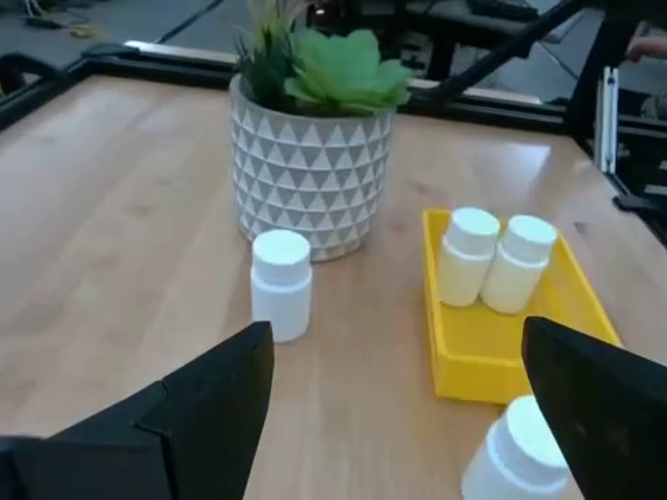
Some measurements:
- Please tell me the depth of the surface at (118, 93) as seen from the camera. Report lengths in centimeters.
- 62.9 centimeters.
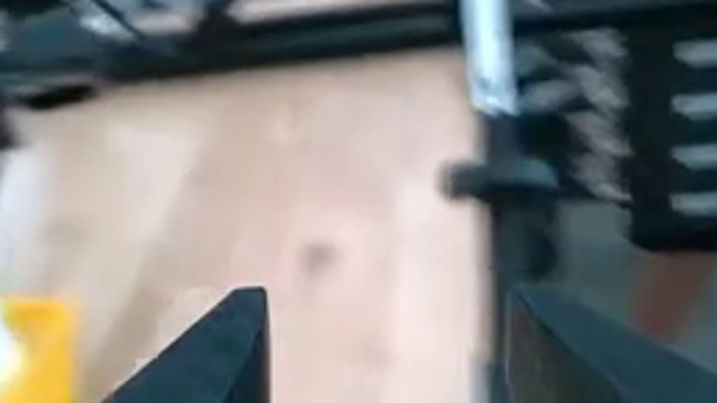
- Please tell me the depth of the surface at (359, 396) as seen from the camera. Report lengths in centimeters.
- 38.7 centimeters.
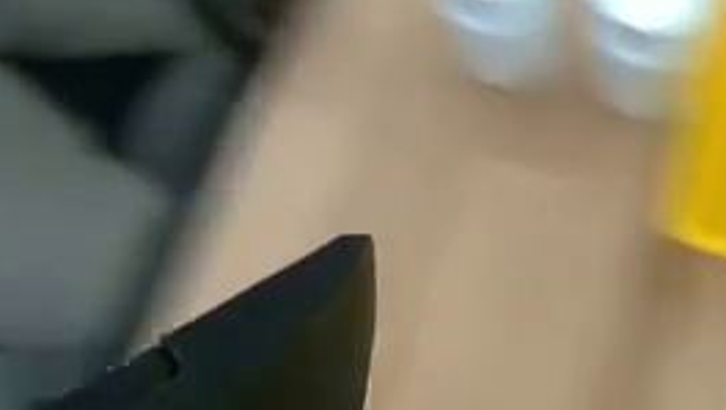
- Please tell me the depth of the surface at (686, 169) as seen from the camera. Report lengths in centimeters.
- 26.4 centimeters.
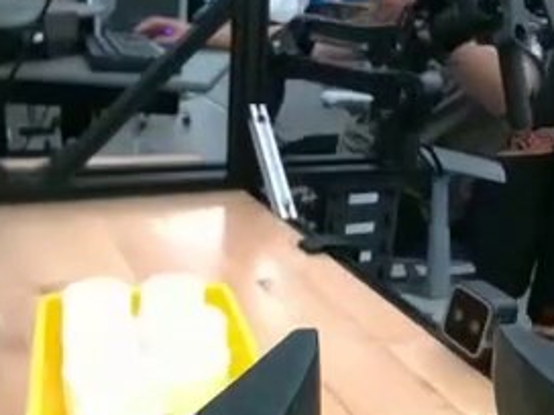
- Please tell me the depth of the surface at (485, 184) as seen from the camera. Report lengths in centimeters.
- 156.6 centimeters.
